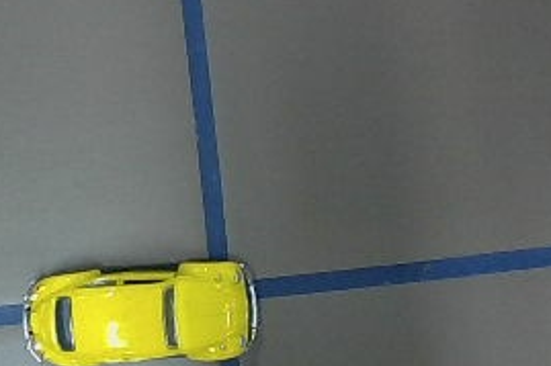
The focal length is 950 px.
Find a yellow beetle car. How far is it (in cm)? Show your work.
Position in the image: (91, 317)
Edge pixels: (23, 322), (254, 308)
Apparent size = sqrt((254 - 23)^2 + (322 - 308)^2) = 231 px
Real size: about 11.1 cm
Distance from the camera = focal length * real size / apparent size = 950 * 11.1 / 231 = 45.6 cm
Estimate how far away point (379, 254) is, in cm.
46.4
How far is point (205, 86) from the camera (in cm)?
46.4
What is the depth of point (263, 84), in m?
0.46
